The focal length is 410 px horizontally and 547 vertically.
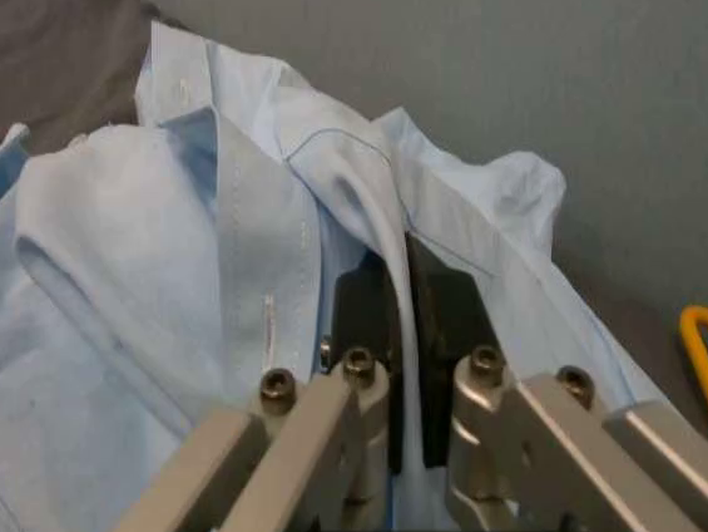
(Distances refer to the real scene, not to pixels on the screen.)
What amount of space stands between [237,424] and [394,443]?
0.128ft

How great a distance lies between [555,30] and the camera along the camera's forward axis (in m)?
0.322

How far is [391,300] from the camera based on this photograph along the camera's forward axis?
11.2 centimetres

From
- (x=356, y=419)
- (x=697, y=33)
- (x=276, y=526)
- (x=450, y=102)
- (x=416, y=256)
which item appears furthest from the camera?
(x=450, y=102)

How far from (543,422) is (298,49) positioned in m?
0.446

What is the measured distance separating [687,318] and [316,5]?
1.283ft

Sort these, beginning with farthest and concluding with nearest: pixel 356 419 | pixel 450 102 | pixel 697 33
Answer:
1. pixel 450 102
2. pixel 697 33
3. pixel 356 419

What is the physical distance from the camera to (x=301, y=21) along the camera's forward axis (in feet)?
1.441

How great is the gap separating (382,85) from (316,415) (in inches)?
15.04

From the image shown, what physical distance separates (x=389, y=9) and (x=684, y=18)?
0.229 metres

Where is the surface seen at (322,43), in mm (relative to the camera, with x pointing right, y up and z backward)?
(-34, 178, -437)

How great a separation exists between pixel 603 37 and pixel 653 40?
3.2 cm

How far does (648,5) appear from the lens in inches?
11.31

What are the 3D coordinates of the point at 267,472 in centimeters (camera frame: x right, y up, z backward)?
(-1.4, -2.5, -6.5)

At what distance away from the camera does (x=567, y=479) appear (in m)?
0.065

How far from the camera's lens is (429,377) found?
0.095m

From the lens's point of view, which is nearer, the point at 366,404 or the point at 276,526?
the point at 276,526

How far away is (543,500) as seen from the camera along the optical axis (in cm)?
7.2

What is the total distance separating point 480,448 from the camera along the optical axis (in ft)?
0.287

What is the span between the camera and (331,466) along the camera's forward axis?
7.3cm

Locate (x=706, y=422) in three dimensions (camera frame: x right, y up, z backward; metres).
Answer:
(0.241, -0.080, -0.274)

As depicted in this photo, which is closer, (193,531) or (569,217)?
(193,531)
